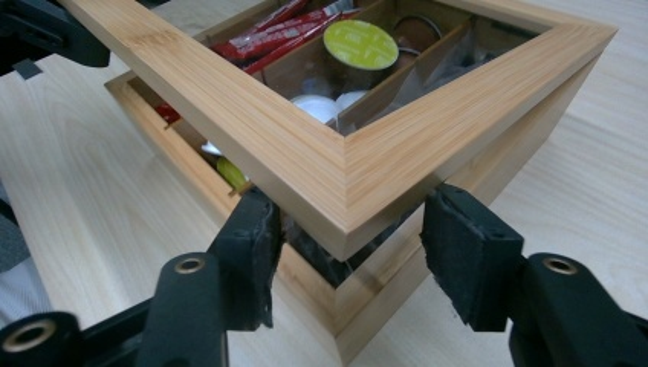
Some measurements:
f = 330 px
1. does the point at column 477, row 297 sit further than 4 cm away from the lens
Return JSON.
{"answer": true}
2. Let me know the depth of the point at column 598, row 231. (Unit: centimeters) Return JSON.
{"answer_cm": 20.7}
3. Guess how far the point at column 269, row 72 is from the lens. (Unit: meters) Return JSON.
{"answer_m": 0.221}
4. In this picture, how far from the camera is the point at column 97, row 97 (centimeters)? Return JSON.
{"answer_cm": 34.7}
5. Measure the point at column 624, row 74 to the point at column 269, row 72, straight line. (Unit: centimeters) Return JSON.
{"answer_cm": 31.2}
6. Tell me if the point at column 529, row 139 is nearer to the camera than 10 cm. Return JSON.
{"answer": false}
